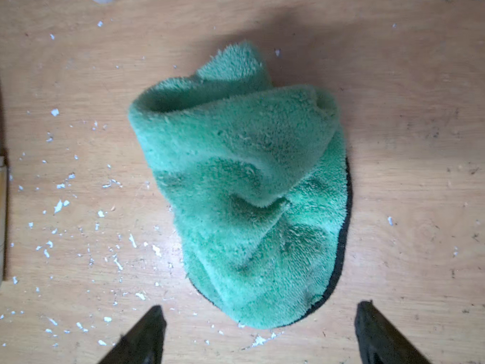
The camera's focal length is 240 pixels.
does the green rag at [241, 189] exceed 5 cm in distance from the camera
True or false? True.
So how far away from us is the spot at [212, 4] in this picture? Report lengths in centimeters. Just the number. 17.2
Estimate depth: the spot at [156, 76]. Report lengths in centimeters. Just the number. 19.2
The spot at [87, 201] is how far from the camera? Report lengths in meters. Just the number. 0.230
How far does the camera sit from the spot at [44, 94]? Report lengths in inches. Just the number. 8.7
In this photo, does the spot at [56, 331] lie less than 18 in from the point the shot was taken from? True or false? True.
